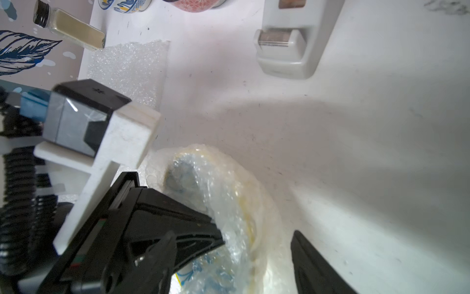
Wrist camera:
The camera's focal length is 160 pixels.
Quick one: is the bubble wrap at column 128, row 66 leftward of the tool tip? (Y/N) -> Y.
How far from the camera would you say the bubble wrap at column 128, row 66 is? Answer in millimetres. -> 324 mm.
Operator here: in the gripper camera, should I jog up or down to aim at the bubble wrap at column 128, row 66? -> Up.
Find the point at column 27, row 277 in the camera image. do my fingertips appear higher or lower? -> Higher.
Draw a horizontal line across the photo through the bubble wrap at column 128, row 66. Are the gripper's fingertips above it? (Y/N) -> N.
